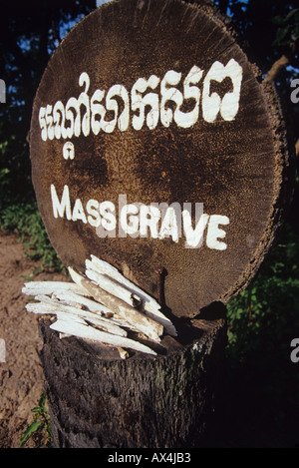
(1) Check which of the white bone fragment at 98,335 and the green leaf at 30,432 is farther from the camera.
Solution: The green leaf.
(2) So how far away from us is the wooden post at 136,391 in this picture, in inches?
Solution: I'd estimate 22.5 in.
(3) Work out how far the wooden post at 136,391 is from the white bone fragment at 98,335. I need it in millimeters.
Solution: It comes to 106 mm.
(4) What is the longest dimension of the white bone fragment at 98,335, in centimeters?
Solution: Somewhere around 18.1 cm.
